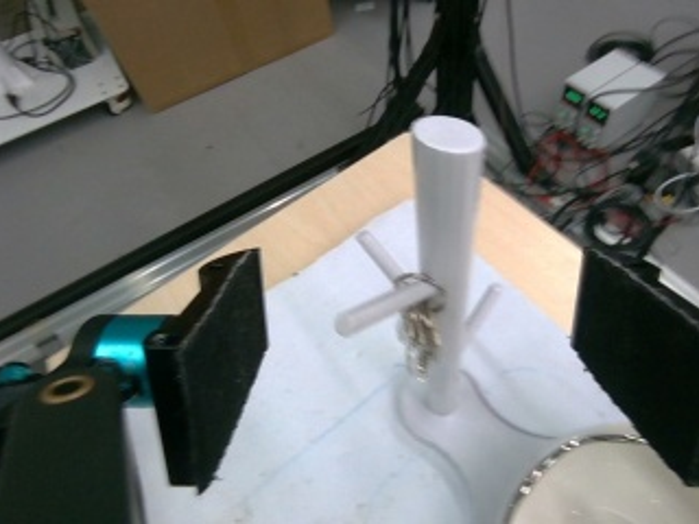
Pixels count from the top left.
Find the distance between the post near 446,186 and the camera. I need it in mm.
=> Around 128mm.
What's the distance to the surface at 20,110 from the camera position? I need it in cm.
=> It's roughly 165.4cm from the lens.
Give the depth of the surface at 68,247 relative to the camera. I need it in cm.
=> Approximately 139.9cm.
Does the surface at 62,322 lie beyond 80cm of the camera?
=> Yes
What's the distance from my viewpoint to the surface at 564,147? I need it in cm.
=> Approximately 130.4cm.
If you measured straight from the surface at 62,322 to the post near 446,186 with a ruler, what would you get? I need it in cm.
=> That's roughly 137.2cm.
